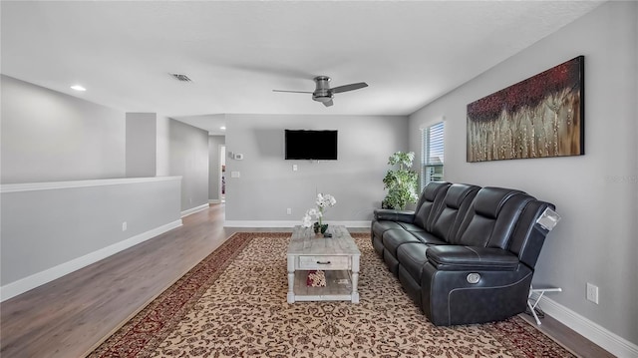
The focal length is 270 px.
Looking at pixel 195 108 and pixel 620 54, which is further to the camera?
pixel 195 108

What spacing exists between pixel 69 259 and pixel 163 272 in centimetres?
115

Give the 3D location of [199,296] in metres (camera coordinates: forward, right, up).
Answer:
(2.58, -1.15, -1.14)

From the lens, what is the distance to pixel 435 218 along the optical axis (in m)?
3.34

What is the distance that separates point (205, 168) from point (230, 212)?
3.18 m

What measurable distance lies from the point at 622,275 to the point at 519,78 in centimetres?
188

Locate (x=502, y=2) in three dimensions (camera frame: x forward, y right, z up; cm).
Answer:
(187, 129, 124)

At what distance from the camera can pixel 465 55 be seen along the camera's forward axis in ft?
8.99

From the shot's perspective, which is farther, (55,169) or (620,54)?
(55,169)

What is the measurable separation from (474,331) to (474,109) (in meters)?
2.57

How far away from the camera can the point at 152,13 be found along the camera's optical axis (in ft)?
6.56

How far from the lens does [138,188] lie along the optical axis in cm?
450

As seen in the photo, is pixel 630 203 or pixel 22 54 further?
pixel 22 54

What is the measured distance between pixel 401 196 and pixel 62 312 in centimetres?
456

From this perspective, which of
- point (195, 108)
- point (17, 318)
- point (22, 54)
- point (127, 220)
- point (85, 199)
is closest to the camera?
point (17, 318)

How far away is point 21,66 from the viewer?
2980 mm

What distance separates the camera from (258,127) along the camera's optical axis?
5.66 meters

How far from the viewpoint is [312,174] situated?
573 centimetres

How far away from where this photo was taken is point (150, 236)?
4723 millimetres

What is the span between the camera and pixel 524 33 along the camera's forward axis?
2293 millimetres

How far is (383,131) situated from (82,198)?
516 centimetres

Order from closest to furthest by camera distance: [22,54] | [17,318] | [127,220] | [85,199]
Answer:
[17,318]
[22,54]
[85,199]
[127,220]

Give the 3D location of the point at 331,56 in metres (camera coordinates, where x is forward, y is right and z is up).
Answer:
(2.76, 0.13, 1.27)
